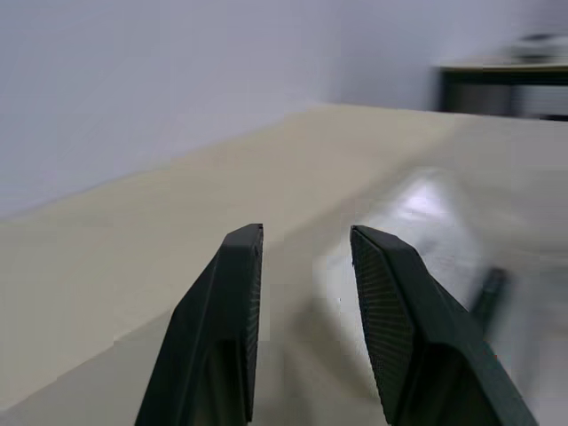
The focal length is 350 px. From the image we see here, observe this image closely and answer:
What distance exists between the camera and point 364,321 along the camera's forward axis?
0.290 feet

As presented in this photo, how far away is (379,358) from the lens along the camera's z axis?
7.6 centimetres

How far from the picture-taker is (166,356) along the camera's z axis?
0.061 meters

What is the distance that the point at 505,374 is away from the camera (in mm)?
61

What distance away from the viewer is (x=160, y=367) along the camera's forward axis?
6.0cm

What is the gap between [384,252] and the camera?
0.076 metres

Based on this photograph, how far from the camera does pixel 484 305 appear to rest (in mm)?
235

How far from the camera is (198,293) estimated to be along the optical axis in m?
0.069

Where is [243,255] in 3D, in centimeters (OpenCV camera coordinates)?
(-0.9, 0.9, 7.4)

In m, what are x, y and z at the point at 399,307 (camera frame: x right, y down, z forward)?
(0.021, 0.017, 0.064)

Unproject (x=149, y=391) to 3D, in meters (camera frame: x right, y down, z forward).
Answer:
(-0.022, 0.029, 0.057)

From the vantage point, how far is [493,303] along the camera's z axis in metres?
0.238
